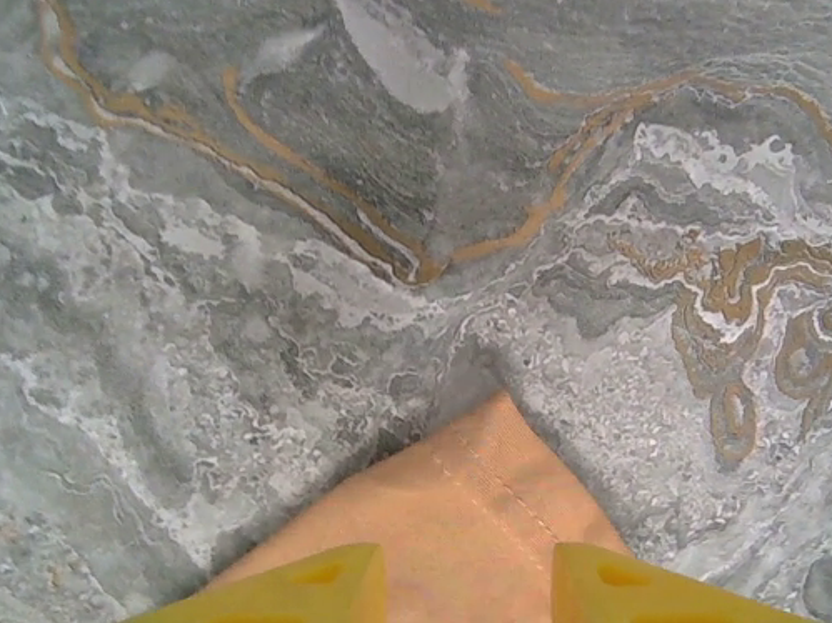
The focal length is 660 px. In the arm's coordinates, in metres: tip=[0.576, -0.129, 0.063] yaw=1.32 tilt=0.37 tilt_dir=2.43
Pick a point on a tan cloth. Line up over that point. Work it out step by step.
Tan cloth: at (467, 508)
Spot straight below the gripper: (438, 497)
Gap right in the picture ≈ 0.006 m
Gap up in the picture ≈ -0.003 m
Picture right, in the arm's axes = (cos(yaw), sin(yaw)) = (cos(1.32), sin(1.32)) = (0.248, 0.969)
Picture up, in the arm's axes = (-sin(yaw), cos(yaw)) = (-0.969, 0.248)
Move = gap right * picture right + gap up * picture up = 0.006 * (0.248, 0.969) + (-0.003) * (-0.969, 0.248) = (0.004, 0.005) m
New position = tip + move = (0.576, -0.129) + (0.004, 0.005) = (0.580, -0.124) m
Distance to move = sqrt(0.004^2 + 0.005^2) = 0.006 m
Lined up already (within 0.02 m)? 0.006 < 0.02, so yes
